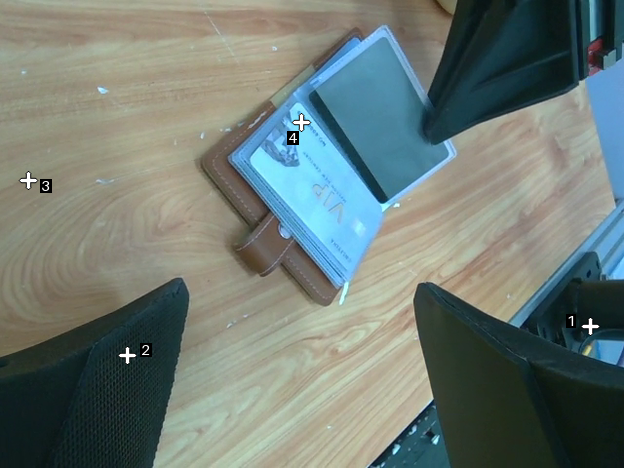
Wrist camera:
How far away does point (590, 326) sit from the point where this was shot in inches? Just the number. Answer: 16.8
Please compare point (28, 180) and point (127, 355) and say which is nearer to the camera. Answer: point (127, 355)
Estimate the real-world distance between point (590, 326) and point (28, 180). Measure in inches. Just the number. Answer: 19.2
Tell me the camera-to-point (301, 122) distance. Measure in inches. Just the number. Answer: 9.1
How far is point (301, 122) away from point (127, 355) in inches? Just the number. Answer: 6.5
